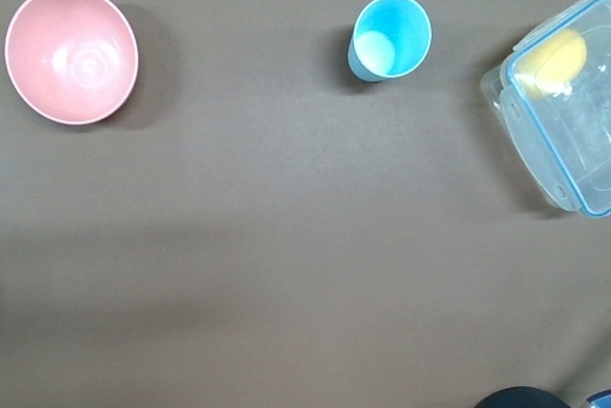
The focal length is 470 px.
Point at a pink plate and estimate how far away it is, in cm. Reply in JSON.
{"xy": [72, 49], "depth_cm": 51.1}
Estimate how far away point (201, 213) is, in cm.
56.4
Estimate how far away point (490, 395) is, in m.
0.619
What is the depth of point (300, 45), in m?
0.531
